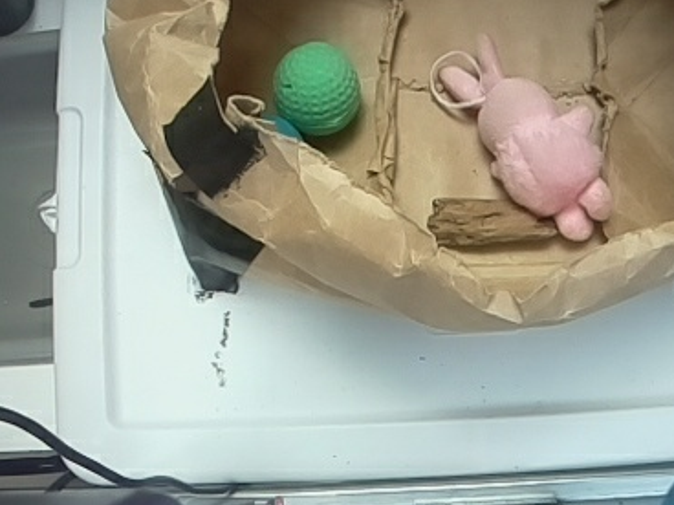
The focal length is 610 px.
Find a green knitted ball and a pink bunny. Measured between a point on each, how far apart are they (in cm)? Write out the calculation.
Green knitted ball: at (317, 86), depth ≈ 25.9 cm
Pink bunny: at (550, 160), depth ≈ 25.9 cm
Difference in the image plane ≈ 10.5 cm
Depth difference = 25.9 - 25.9 = 0.0 cm
Distance = sqrt(difference in the image plane^2 + depth difference^2) = sqrt(10.5^2 + 0.0^2) = 10.5 cm
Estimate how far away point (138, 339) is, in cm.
29.2
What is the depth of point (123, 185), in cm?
29.8
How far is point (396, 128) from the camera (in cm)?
29.5
